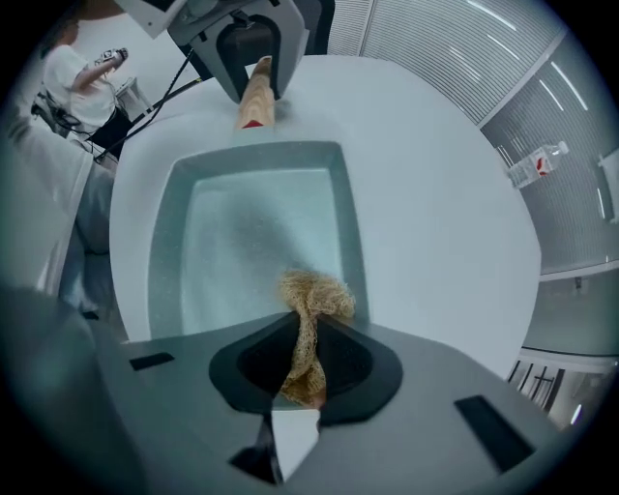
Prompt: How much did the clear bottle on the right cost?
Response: The photo doesn't show what the bottle cost, so I can't tell.

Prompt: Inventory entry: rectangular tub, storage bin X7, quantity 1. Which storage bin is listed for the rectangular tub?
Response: Storage bin X7

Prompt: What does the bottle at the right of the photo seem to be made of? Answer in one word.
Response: Plastic

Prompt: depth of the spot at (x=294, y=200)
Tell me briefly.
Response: The camera is 4.9 inches from the spot at (x=294, y=200).

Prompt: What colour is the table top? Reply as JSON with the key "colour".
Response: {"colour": "white"}

